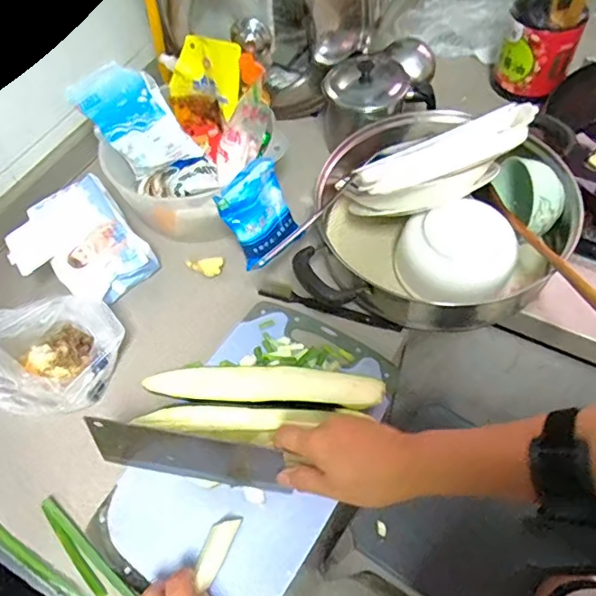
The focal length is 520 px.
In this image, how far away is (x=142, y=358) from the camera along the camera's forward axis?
0.66m

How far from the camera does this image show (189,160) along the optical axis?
0.75 meters

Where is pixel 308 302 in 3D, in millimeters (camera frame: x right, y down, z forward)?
(13, 6, 676)

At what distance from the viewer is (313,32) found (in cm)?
73.7

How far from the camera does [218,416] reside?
1.860 feet

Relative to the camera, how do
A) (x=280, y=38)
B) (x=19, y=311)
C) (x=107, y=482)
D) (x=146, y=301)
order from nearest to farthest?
1. (x=107, y=482)
2. (x=19, y=311)
3. (x=146, y=301)
4. (x=280, y=38)

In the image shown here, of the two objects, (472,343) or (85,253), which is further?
(472,343)

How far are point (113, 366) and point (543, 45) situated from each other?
0.74 metres

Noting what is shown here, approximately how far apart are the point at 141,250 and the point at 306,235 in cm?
22.4

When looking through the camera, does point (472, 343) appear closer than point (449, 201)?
No

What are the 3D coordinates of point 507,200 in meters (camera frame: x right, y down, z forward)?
(0.274, -0.127, 0.687)

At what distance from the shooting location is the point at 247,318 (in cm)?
67.3

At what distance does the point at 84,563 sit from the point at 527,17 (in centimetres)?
89.9

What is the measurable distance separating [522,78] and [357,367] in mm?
545

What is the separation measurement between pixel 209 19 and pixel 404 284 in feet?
1.67

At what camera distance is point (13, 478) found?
587 millimetres

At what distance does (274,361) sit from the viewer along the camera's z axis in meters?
0.62

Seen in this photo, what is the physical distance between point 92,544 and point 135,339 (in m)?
0.24

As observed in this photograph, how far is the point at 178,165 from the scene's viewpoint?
75.2 cm

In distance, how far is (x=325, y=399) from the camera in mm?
573

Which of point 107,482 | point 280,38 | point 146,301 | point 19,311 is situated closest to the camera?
point 107,482

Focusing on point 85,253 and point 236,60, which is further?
point 236,60

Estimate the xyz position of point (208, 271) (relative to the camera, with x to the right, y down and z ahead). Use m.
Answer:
(-0.121, -0.036, 0.703)
